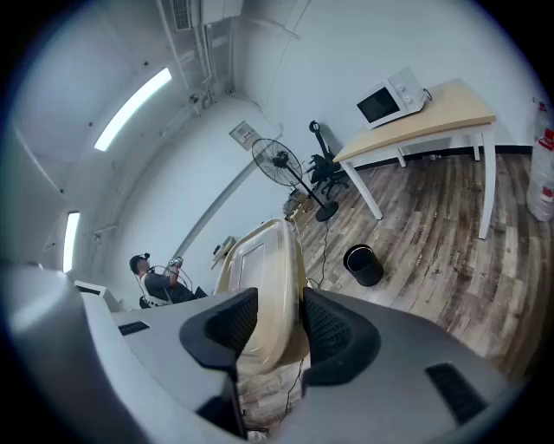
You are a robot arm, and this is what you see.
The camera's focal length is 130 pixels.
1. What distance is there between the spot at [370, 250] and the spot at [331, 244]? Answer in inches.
Approx. 27.0 in
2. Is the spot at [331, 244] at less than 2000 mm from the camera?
Yes
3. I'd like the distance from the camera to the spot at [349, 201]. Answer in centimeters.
Approx. 177.5 cm
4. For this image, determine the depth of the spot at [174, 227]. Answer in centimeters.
Approx. 240.0 cm
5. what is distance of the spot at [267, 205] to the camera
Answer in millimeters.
Approx. 2949 mm
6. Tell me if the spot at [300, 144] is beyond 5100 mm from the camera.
No
